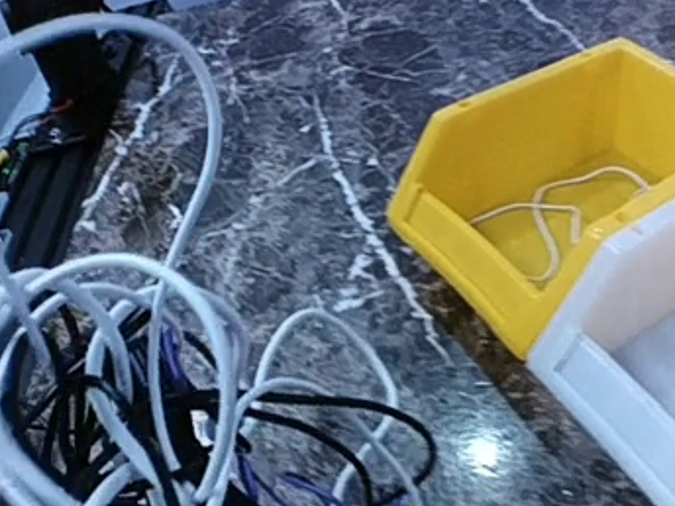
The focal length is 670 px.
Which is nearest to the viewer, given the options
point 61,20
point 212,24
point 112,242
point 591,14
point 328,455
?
point 328,455

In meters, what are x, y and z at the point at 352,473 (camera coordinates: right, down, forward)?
(0.006, 0.099, 0.291)

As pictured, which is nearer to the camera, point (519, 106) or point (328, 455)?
point (328, 455)

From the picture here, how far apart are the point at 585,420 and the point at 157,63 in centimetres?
53.3

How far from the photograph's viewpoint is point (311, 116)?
1.654 feet

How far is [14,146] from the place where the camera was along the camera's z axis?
1.835 ft

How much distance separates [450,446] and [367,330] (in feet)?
0.267

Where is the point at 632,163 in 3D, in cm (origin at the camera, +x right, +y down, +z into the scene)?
(18.4, -5.9, 39.4)

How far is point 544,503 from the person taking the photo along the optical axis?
26.3 centimetres

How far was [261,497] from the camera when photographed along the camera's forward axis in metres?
0.291

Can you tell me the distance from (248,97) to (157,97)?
93mm

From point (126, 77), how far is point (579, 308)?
0.510 meters

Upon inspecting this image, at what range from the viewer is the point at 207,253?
414mm

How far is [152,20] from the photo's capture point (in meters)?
0.669

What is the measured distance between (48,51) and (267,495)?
45.8 cm

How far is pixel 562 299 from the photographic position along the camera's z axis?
0.273m

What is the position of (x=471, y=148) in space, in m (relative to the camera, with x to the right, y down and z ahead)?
(0.072, -0.057, 0.355)

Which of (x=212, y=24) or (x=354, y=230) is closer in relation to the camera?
(x=354, y=230)

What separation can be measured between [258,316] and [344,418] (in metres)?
0.086

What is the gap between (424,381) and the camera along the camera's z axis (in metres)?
0.320

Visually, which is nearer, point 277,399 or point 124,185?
point 277,399

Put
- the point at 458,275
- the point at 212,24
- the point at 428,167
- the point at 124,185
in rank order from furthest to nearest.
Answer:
the point at 212,24 → the point at 124,185 → the point at 428,167 → the point at 458,275

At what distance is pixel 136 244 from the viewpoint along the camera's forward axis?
0.437 m
